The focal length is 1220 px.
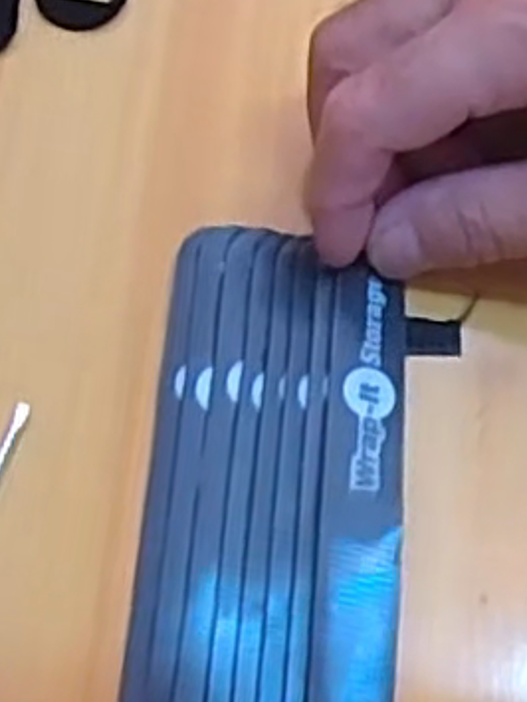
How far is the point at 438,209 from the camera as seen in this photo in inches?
11.55

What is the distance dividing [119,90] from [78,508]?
0.118 m

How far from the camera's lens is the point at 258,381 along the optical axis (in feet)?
0.987

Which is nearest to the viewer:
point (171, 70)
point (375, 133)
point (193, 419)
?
point (375, 133)

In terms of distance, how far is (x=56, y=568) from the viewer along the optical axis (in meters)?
0.289

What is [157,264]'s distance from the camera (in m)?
0.313

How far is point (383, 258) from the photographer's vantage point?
1.004 feet

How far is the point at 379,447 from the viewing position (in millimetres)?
294

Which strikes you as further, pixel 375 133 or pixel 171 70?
pixel 171 70

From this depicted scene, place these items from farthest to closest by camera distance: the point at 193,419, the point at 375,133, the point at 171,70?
the point at 171,70, the point at 193,419, the point at 375,133

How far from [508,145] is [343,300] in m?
0.056

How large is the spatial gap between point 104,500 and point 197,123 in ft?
0.351

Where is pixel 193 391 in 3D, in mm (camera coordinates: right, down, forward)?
(-17, 10, 302)

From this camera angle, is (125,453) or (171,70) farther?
(171,70)

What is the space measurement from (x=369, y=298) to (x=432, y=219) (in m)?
0.027

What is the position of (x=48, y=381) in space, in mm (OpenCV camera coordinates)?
(-53, 7, 304)

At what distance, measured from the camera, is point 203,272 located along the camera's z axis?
1.023ft

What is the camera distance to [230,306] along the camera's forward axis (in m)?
0.307

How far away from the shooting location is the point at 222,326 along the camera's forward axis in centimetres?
30.5

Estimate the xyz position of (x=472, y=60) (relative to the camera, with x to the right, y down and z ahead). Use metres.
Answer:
(0.047, -0.064, 0.265)

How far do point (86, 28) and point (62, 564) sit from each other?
152mm
